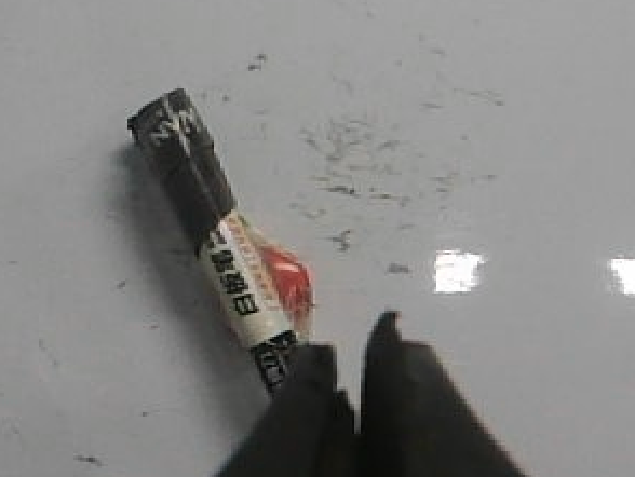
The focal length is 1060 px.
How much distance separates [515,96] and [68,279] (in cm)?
15.5

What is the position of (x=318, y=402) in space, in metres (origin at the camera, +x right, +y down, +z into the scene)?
(0.000, 0.016, 0.107)

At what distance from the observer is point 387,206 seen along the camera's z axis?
0.339 meters

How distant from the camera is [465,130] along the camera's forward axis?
1.116ft

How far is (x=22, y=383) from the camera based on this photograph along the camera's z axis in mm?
337

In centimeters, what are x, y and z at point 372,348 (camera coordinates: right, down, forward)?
(0.6, 1.3, 12.1)

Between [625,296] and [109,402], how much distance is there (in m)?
0.164

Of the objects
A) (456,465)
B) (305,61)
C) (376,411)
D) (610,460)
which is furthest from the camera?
(305,61)

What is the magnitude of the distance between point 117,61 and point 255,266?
0.087 m

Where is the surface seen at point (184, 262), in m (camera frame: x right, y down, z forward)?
(-0.042, 0.007, 0.340)

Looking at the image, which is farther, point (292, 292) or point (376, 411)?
point (292, 292)

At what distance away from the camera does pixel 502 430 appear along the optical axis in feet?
1.073

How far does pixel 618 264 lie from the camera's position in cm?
33.2

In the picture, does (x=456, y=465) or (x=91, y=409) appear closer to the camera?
(x=456, y=465)

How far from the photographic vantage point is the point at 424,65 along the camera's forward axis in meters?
0.343

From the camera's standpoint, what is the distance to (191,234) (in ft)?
1.038

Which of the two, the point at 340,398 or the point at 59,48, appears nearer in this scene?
the point at 340,398

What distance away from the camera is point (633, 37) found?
1.117 feet

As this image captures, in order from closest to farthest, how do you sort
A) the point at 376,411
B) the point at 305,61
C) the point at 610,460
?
the point at 376,411
the point at 610,460
the point at 305,61

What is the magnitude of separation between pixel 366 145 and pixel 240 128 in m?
0.041

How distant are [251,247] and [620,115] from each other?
127 mm

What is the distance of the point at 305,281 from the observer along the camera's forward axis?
32.9 cm

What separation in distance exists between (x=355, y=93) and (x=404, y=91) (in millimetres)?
16
